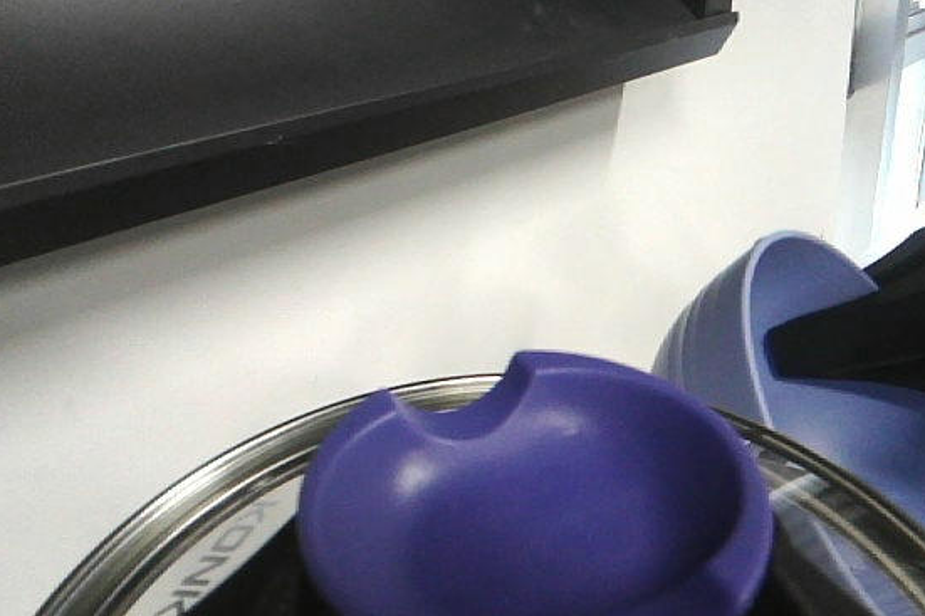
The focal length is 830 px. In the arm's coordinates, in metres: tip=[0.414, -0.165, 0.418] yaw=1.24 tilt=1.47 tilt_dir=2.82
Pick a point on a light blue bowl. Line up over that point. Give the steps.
Light blue bowl: at (898, 437)
Spot straight below the gripper: (530, 562)
Gap right in the image ≈ 0.130 m
Gap up in the image ≈ 0.173 m
Image right, in the arm's axes = (cos(yaw), sin(yaw)) = (cos(1.24), sin(1.24)) = (0.325, 0.946)
Image up, in the arm's axes = (-sin(yaw), cos(yaw)) = (-0.946, 0.325)
Move = gap right * image right + gap up * image up = 0.130 * (0.325, 0.946) + 0.173 * (-0.946, 0.325) = (-0.121, 0.179) m
New position = tip + move = (0.414, -0.165) + (-0.121, 0.179) = (0.293, 0.014) m
Distance to move = sqrt((-0.121)^2 + 0.179^2) = 0.216 m
Lined up to begin with (within 0.02 m)? 0.216 >= 0.02, so no
